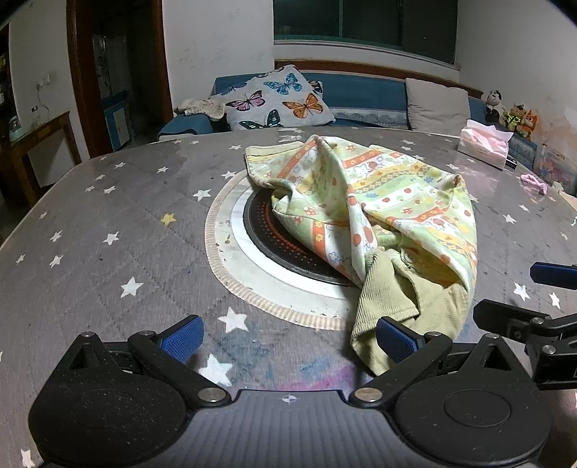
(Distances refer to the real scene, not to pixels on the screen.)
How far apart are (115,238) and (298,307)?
22.6 centimetres

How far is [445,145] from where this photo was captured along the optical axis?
0.514 meters

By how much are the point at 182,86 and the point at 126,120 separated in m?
1.619

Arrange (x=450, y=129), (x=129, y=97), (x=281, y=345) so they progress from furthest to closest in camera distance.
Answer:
(x=129, y=97), (x=450, y=129), (x=281, y=345)

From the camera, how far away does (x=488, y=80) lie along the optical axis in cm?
162.3

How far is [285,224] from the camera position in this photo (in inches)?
10.43

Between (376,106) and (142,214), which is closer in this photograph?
(142,214)

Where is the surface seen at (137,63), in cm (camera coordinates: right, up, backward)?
(-203.8, 253.6, -246.7)

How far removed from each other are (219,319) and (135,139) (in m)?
3.505

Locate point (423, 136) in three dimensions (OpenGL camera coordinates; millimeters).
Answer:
(317, 278, -543)

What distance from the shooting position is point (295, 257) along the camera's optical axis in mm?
242

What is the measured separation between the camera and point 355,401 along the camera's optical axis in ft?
0.190

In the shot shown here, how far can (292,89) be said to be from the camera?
1.366 meters

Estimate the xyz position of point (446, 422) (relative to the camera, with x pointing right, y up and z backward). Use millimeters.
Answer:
(35, -37, -43)

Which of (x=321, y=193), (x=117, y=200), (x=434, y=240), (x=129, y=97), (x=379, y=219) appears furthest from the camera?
(x=129, y=97)

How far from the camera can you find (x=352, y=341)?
159 millimetres

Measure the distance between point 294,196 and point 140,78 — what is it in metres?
3.856

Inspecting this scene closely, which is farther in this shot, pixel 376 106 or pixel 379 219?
pixel 376 106

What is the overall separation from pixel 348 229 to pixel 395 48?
2.860m

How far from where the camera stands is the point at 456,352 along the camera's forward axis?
0.083 metres

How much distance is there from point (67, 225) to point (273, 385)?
0.367 m

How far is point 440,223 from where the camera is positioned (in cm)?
24.0

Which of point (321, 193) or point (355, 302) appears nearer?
point (355, 302)
